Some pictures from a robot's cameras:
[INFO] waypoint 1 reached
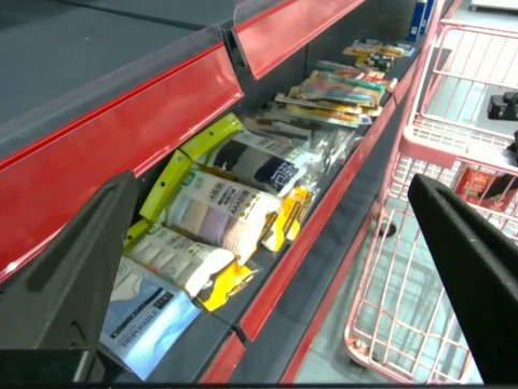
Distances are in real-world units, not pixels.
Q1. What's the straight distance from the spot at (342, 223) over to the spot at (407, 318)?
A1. Around 0.36 m

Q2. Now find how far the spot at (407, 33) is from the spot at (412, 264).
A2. Around 0.93 m

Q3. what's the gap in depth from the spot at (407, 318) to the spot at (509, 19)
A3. Around 2.49 m

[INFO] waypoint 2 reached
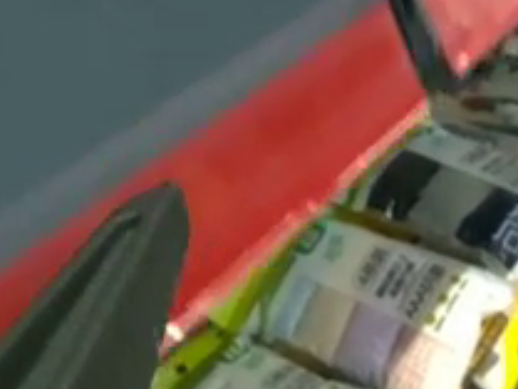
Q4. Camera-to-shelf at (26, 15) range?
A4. Around 0.29 m

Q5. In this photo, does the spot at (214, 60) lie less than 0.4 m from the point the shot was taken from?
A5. Yes

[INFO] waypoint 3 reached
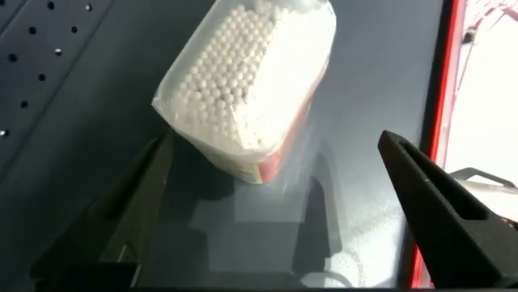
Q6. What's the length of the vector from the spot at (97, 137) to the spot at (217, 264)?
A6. Around 0.14 m

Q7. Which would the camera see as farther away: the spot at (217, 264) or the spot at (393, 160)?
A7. The spot at (217, 264)

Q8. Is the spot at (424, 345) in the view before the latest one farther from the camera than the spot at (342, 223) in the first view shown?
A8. No

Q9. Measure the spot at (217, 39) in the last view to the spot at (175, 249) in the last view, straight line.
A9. Around 0.14 m

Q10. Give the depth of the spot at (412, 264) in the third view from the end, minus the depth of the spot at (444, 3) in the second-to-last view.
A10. 0.97 m

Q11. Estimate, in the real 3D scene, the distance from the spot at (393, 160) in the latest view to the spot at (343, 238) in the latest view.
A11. Around 0.07 m

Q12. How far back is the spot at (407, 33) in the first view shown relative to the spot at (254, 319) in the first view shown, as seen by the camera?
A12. Around 0.91 m

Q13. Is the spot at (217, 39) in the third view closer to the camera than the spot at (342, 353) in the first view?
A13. Yes

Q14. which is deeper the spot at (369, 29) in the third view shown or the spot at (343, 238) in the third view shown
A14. The spot at (369, 29) in the third view shown

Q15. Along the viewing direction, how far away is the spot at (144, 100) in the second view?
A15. Around 0.23 m

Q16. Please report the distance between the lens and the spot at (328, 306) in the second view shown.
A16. Around 0.68 m

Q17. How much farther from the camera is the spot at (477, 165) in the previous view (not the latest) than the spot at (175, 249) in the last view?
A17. 0.52 m

